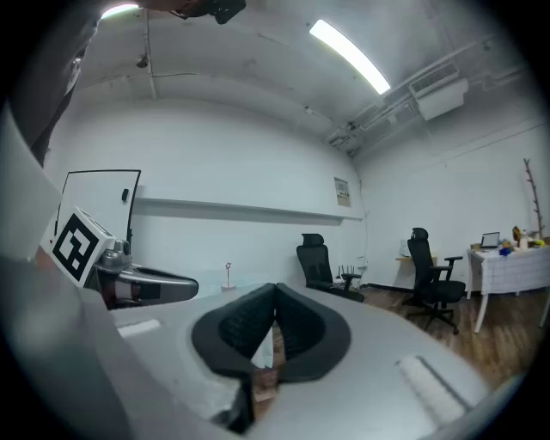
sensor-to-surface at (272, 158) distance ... 1.71 metres
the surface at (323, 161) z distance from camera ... 2.20 metres
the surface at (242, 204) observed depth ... 1.42 metres
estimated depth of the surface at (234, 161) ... 1.46 metres
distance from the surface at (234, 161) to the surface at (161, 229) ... 1.14 metres
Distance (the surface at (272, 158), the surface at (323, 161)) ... 1.06 metres
